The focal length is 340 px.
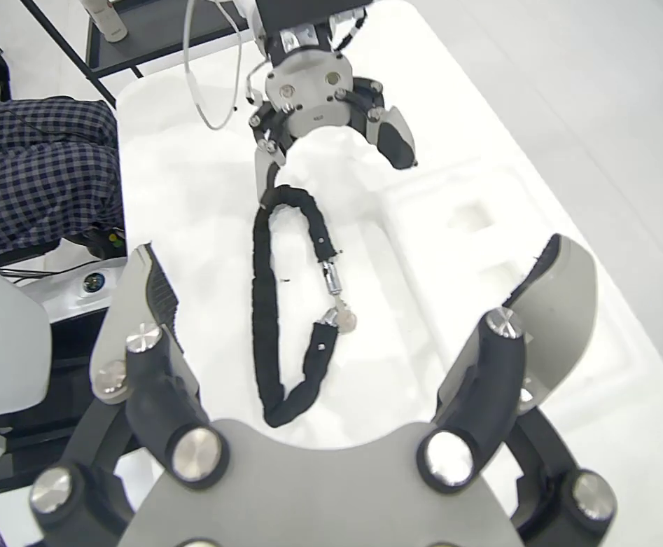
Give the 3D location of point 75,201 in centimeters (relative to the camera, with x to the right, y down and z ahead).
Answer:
(-53.3, -14.6, 66.6)

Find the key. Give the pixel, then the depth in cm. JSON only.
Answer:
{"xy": [343, 323], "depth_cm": 43.1}

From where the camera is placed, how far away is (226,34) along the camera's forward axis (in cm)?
89.2

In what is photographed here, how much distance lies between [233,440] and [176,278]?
453mm

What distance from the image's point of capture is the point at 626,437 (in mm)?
360

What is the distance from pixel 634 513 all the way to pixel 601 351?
16.9 centimetres

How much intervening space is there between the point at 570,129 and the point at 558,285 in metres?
1.355

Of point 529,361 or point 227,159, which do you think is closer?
point 529,361

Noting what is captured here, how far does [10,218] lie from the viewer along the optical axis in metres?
0.636

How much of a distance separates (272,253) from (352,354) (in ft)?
0.567

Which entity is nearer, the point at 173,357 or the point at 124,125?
the point at 173,357

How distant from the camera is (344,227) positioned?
46.8 centimetres

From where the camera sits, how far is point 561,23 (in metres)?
1.185

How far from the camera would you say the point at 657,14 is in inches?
45.31

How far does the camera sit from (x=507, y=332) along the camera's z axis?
0.080 meters

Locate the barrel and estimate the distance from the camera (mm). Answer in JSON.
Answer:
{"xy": [333, 278], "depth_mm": 441}

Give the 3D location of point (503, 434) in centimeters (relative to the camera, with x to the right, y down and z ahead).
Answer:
(3.4, 3.2, 6.9)

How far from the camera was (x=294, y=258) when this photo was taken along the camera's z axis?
18.25 inches

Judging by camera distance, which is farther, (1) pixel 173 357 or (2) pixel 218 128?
(2) pixel 218 128
